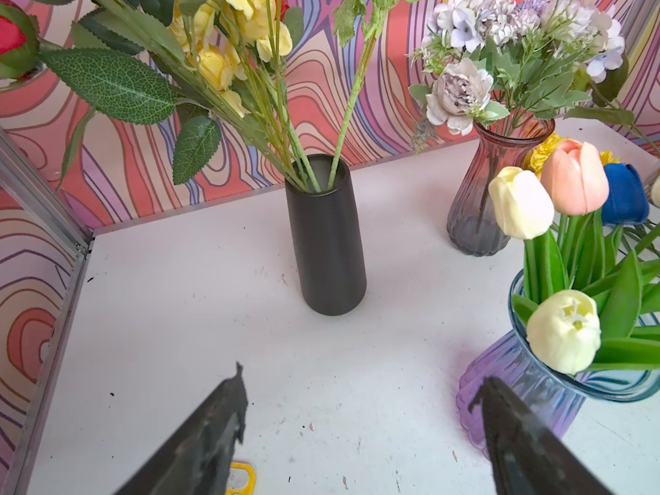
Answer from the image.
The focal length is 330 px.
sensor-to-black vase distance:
36.7 centimeters
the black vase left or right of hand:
left
